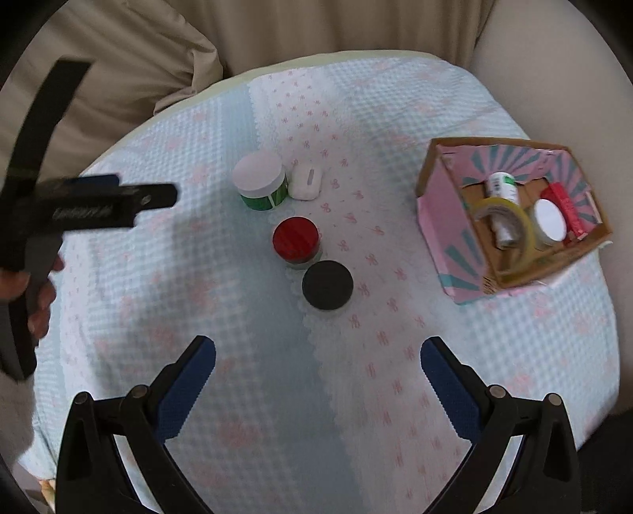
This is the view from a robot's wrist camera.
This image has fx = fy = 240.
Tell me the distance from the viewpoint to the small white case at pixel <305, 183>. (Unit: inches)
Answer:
About 12.4 in.
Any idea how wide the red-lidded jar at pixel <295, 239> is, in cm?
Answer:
Looks like 5.6 cm.
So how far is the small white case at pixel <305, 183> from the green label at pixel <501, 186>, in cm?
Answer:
27.6 cm or so.
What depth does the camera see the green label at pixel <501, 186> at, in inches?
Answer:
Around 9.5 in.
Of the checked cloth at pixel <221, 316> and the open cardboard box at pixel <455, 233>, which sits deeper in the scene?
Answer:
The checked cloth.
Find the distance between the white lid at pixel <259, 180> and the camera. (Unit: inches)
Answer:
11.1 in, roughly.
